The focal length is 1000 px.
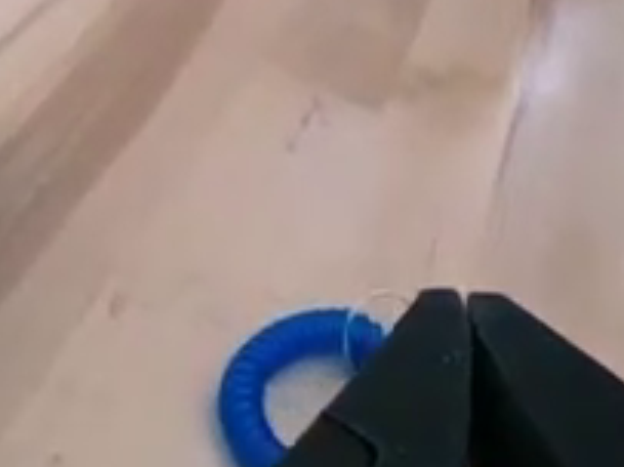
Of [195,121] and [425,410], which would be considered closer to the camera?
[425,410]

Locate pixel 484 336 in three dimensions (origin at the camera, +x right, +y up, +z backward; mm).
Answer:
(16, -9, -92)

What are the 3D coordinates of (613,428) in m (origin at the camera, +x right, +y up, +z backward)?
(0.022, -0.014, -0.072)

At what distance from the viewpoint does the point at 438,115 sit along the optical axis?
359mm

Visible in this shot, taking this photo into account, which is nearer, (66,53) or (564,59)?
(66,53)

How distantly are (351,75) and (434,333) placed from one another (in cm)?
27.2

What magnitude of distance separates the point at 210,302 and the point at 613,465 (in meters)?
0.20

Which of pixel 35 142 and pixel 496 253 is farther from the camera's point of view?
pixel 496 253

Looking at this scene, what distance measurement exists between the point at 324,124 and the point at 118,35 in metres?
0.07

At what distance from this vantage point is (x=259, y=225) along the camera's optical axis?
29.1 cm

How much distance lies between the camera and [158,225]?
0.911ft

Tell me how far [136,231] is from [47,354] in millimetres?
48

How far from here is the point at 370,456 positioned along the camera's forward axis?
0.07 m

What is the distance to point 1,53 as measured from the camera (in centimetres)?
30.5

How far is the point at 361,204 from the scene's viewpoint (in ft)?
1.02

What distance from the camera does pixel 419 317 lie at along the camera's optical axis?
99mm

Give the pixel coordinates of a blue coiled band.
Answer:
[281,376]

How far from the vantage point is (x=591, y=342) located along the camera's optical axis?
0.999ft
